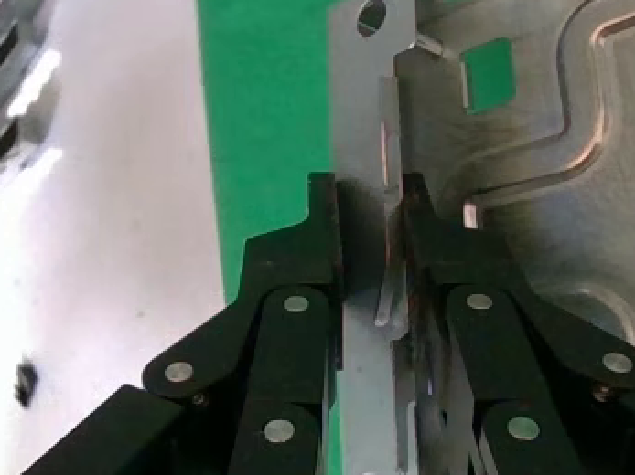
the point at <63, 256>-the point at <160, 318> closer to camera - the point at <160, 318>
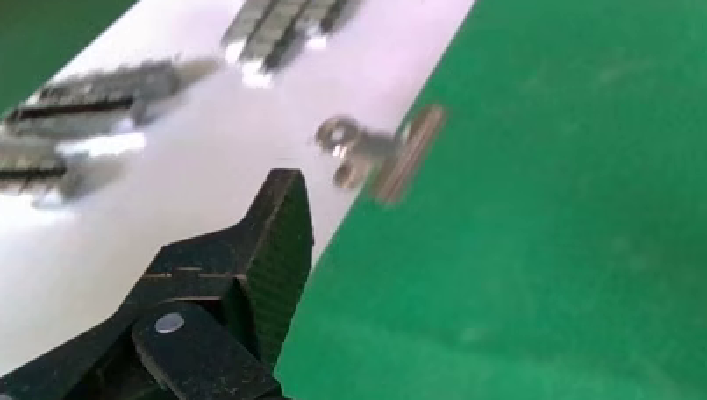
the point at <202, 362>-the point at <211, 62> closer to camera - the point at <202, 362>
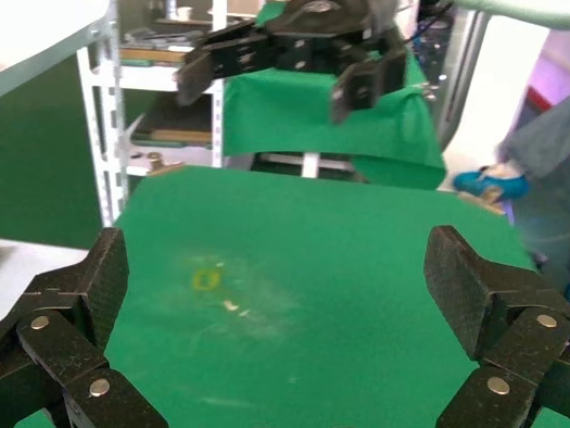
the point at <167, 367>-the point at <290, 311> closer to camera - the point at <167, 367>
